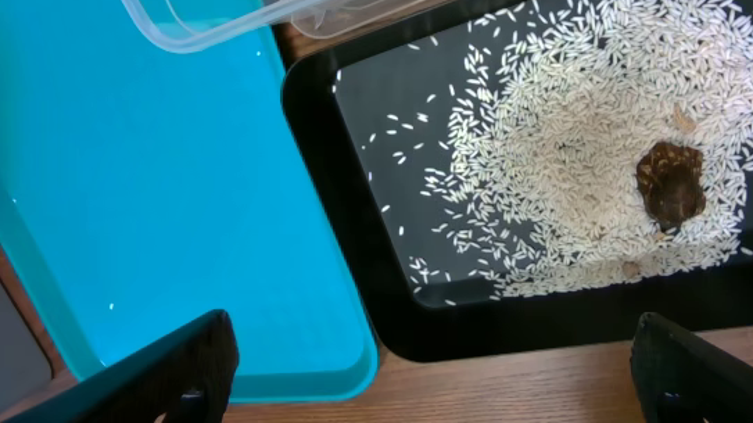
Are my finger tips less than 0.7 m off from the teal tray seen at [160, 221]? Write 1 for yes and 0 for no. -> 1
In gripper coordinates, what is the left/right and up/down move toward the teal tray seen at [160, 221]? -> 0.204 m to the left and 0.101 m down
